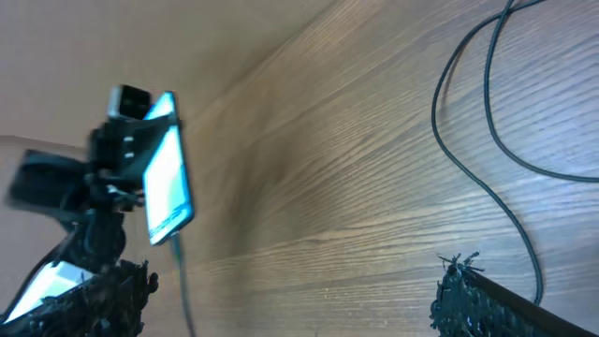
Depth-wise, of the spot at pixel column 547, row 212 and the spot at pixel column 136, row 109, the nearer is the spot at pixel column 547, row 212.
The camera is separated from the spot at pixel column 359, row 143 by 45.7 centimeters.
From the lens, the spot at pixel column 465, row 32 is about 37.6 centimeters away.
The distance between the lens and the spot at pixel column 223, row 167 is 68.6 centimeters.
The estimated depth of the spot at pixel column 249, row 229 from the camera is 60.0 centimeters.
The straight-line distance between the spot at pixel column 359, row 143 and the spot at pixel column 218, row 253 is 39.8 centimeters.
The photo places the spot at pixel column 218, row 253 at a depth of 65.7 centimeters.
